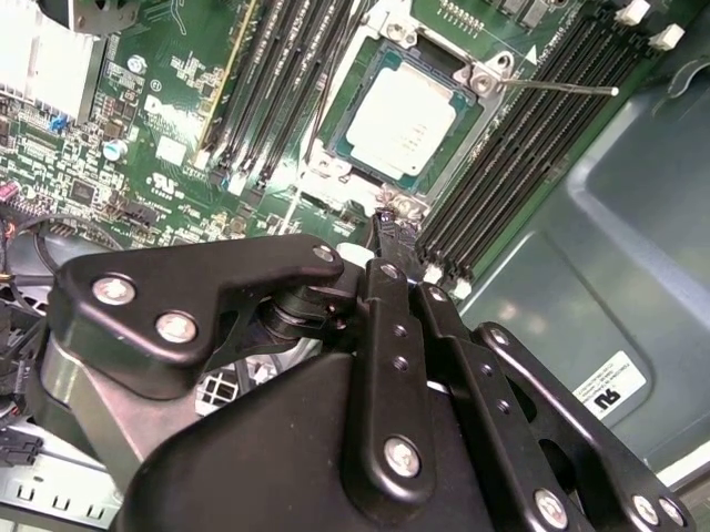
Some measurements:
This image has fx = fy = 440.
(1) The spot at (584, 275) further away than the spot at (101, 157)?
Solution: no
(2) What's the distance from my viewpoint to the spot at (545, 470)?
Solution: 0.073 meters
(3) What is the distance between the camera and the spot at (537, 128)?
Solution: 0.215 meters
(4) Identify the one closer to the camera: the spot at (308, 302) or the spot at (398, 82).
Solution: the spot at (308, 302)
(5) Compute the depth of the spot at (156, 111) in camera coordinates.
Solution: 0.213 meters
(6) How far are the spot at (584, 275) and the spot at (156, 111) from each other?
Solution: 0.213 meters
